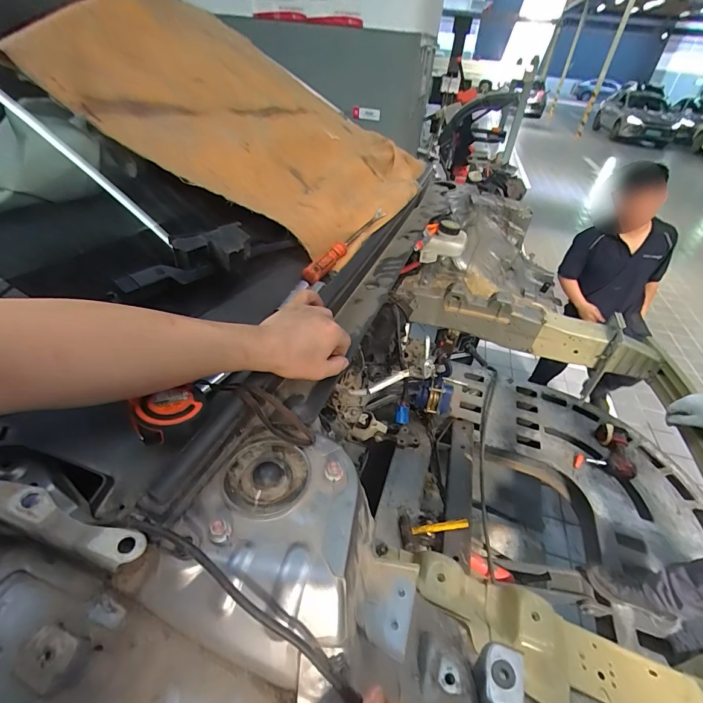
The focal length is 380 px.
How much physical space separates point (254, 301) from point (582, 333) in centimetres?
126.8

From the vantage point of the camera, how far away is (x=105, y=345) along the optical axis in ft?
0.998

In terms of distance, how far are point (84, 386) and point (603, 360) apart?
152.0 centimetres

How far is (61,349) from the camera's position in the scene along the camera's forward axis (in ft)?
0.933

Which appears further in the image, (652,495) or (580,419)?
(580,419)

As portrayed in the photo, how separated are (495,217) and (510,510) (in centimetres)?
161.5

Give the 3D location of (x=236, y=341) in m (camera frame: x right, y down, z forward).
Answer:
(-0.114, -0.010, 0.380)

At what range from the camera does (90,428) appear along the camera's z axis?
388 millimetres

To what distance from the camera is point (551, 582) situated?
1477 mm

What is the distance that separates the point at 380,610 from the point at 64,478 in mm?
343

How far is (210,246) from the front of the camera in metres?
0.492

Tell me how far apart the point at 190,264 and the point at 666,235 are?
2.531 meters

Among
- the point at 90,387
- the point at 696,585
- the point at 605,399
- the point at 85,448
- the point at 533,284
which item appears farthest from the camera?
the point at 605,399

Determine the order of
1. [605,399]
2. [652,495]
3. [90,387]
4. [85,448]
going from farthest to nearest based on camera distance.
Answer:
[605,399] > [652,495] > [85,448] > [90,387]

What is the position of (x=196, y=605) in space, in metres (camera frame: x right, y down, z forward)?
(-0.130, 0.213, 0.322)

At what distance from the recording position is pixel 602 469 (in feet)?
5.943

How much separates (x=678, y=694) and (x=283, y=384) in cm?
74.9

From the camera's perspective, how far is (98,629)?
12.46 inches

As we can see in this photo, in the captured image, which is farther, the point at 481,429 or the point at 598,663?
the point at 481,429

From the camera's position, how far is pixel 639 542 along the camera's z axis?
1592 millimetres

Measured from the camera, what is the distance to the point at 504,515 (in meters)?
2.124

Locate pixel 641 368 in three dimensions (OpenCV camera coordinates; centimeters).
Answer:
(102.9, 5.9, 135.9)
